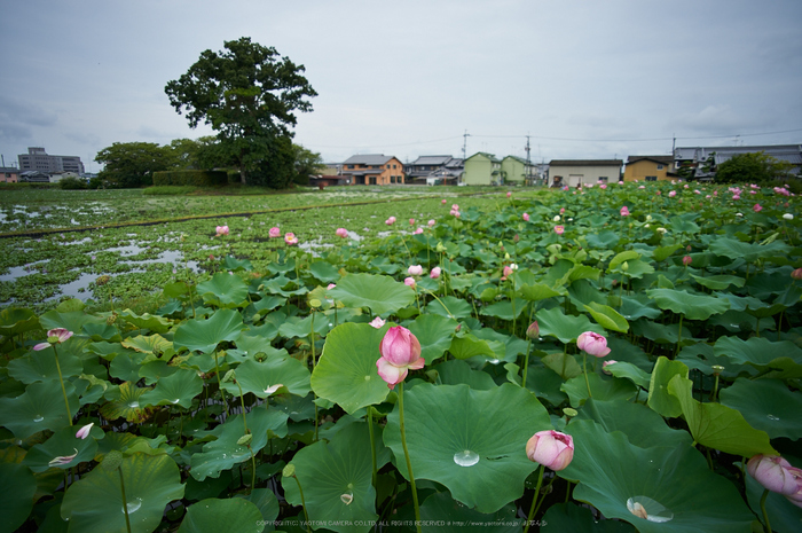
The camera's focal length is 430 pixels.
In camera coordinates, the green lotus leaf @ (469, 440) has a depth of 108 cm.
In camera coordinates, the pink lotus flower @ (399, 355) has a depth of 104 cm.
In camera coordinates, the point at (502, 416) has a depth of 109 cm.
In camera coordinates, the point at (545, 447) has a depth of 103 cm.
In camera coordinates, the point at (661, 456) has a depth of 107 cm.
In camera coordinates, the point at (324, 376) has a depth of 110 cm.
